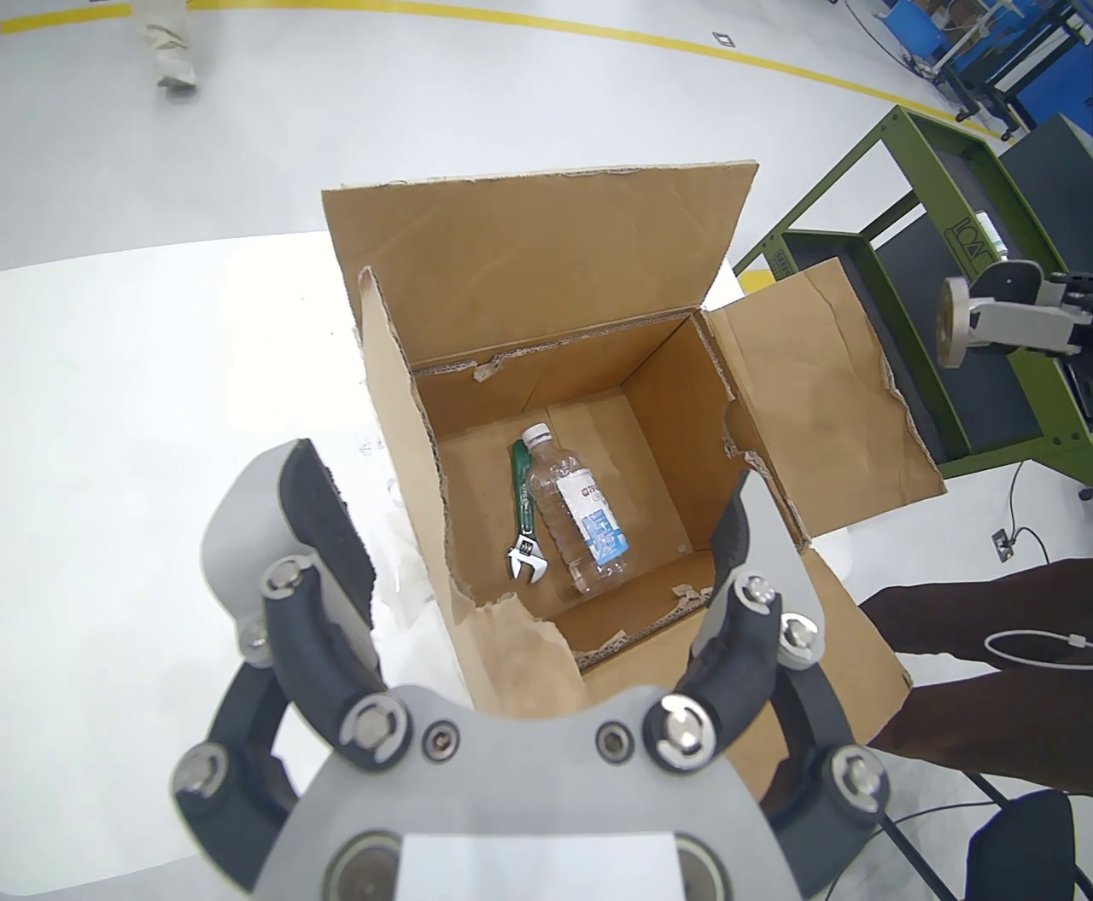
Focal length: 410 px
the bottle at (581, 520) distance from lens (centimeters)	39.7
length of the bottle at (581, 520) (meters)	0.190
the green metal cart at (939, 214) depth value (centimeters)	64.4
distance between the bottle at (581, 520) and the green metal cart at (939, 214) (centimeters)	85.5
